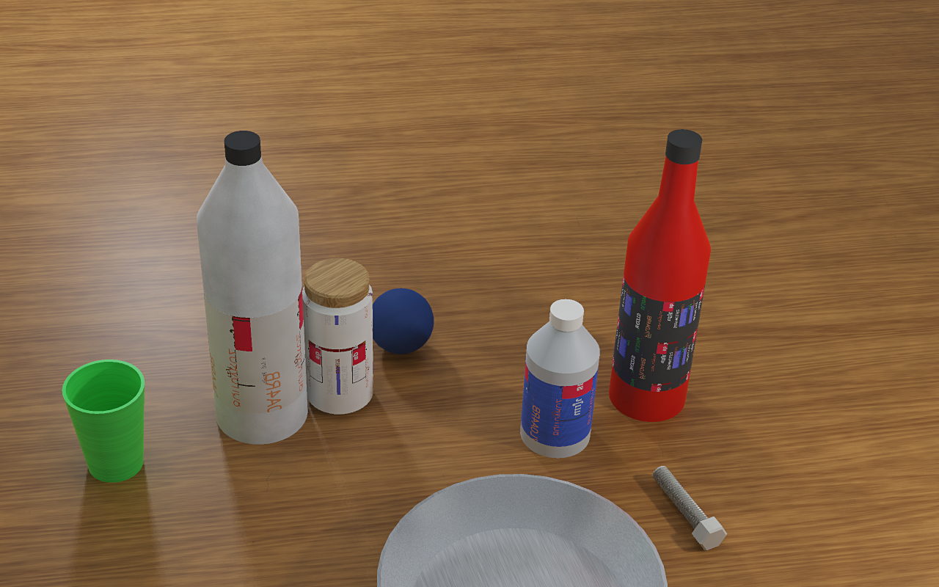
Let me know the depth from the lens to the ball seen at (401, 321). 1.46 m
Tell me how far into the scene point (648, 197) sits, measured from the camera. 1.74 m
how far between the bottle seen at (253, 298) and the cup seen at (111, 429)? 0.17 m
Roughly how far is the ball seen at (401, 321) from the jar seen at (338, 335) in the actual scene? 0.11 m
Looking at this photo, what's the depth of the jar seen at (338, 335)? 1.36 m
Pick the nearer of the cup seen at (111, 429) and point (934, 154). the cup seen at (111, 429)
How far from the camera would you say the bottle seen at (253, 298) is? 1.29 m
